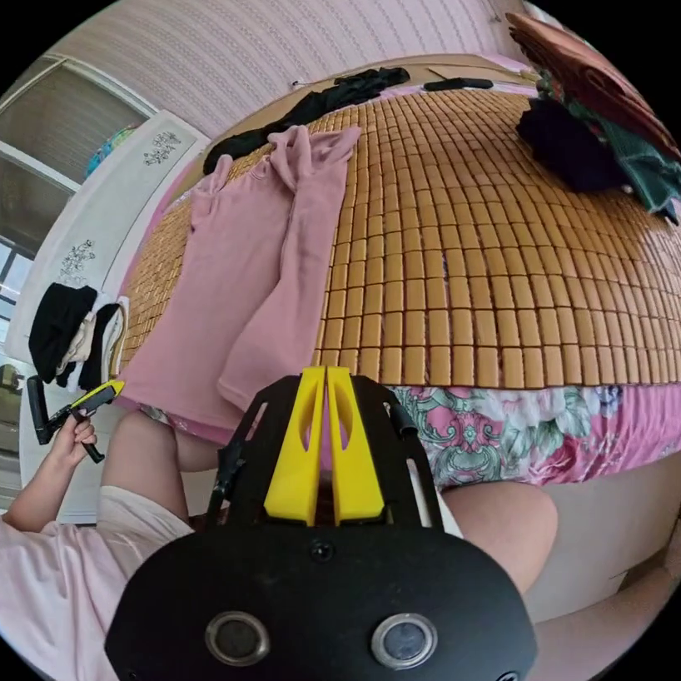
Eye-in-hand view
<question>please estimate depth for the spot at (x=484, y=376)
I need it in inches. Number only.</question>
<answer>8.4</answer>
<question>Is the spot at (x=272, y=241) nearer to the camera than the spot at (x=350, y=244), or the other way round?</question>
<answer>spot at (x=350, y=244)</answer>
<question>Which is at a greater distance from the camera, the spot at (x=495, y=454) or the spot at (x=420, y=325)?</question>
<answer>spot at (x=420, y=325)</answer>
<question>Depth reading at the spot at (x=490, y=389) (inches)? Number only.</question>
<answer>8.2</answer>
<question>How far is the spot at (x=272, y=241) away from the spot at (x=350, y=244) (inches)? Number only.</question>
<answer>6.3</answer>
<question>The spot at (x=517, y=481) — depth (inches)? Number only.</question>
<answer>7.0</answer>
